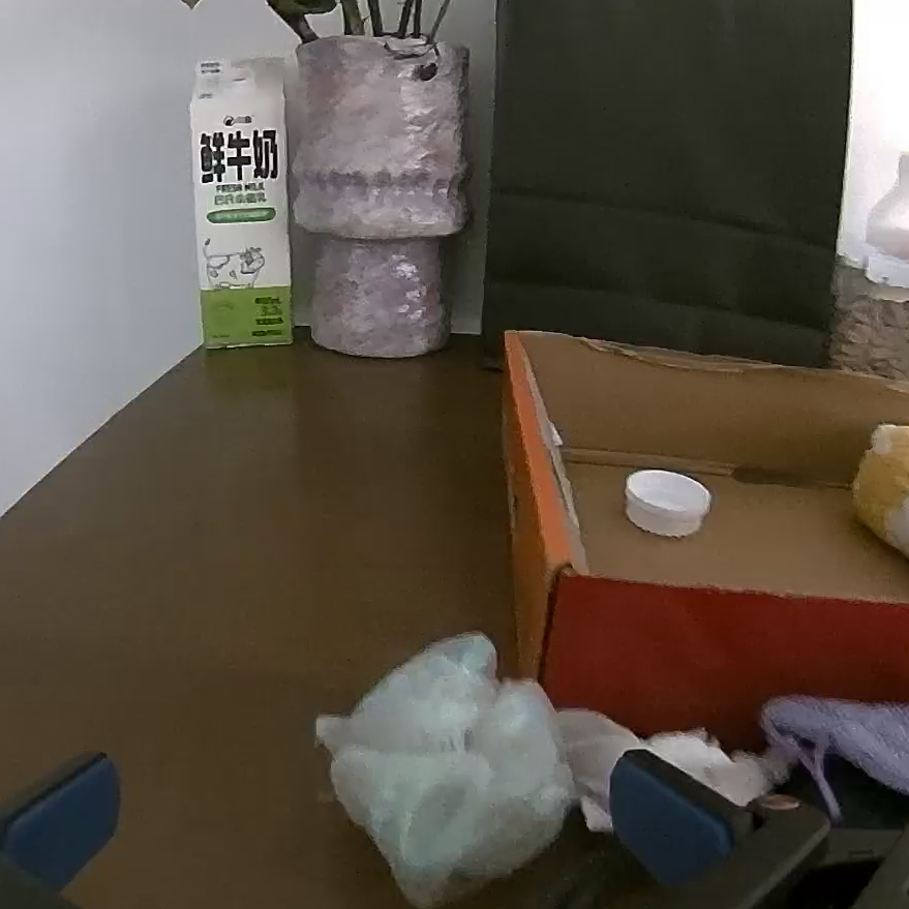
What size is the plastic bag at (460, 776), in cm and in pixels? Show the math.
Physical size ≈ 5.7 cm
Edge pixels: (393, 671), (518, 866)
Size in the image = √((518 - 393)² + (866 - 671)²) = 232 px
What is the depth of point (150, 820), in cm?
21.5
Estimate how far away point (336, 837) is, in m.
0.21
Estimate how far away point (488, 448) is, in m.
0.43
